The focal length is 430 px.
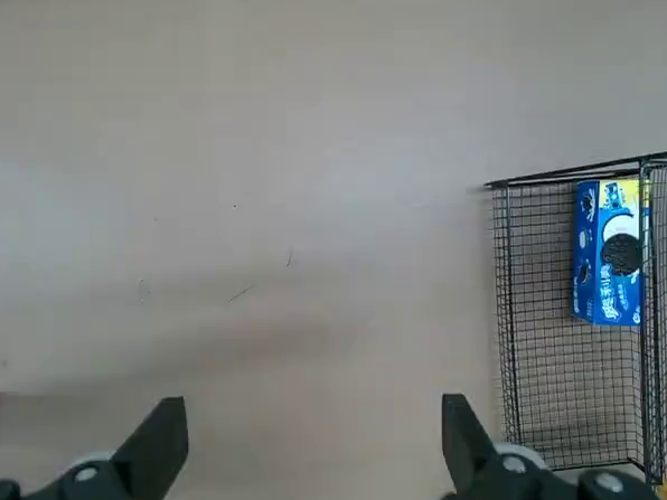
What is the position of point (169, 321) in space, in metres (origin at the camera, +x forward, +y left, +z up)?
(0.568, 0.213, -0.093)

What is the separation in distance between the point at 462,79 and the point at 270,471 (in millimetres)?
574

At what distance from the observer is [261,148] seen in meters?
0.551

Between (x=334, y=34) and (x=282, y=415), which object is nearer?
(x=334, y=34)

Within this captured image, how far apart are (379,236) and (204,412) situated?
1.079ft

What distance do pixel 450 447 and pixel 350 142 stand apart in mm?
466

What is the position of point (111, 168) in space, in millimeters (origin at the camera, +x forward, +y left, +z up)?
(552, 282, 104)

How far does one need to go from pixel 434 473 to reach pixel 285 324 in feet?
0.942

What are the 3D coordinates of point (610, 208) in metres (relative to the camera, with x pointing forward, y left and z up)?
(0.495, -0.323, 0.048)

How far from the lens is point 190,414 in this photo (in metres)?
0.578

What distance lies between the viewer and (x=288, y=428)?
0.579 m

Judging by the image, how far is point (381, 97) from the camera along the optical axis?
546 millimetres

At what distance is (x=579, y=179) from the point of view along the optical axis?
0.553m

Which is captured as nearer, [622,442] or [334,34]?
[334,34]

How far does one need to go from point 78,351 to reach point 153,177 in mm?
250

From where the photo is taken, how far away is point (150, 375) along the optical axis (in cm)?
57.4

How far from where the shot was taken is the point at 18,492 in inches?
3.91

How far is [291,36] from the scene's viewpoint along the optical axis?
0.540 meters

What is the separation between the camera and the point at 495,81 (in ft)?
1.788

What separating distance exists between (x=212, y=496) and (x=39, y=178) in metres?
0.474
